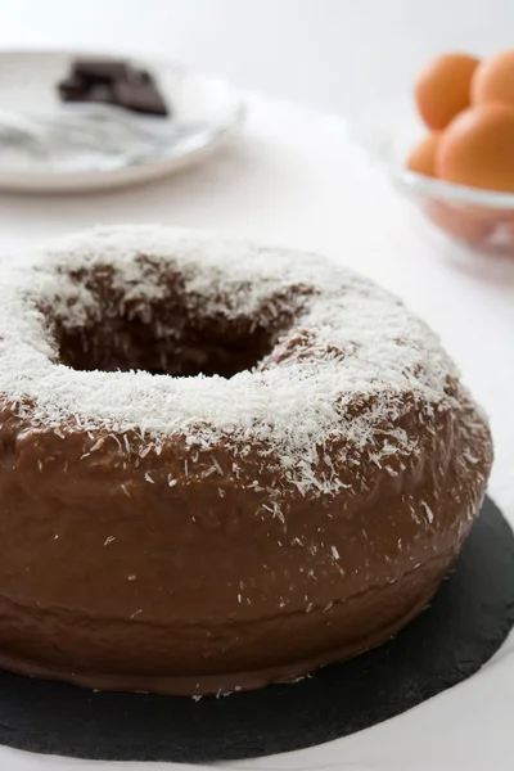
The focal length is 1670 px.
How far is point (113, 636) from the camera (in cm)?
68.2
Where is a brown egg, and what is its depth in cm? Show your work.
Location: (445, 89)
Edges: (427, 125), (461, 54)
Span in pixels = sqrt((461 - 427)**2 + (125 - 54)**2) = 79 px
Real span ~ 5.0 cm
Distance = focal length * real span / span in pixels = 1670 * 5.0 / 79 = 105.7 cm
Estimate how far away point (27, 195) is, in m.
1.073
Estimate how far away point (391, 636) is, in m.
0.721
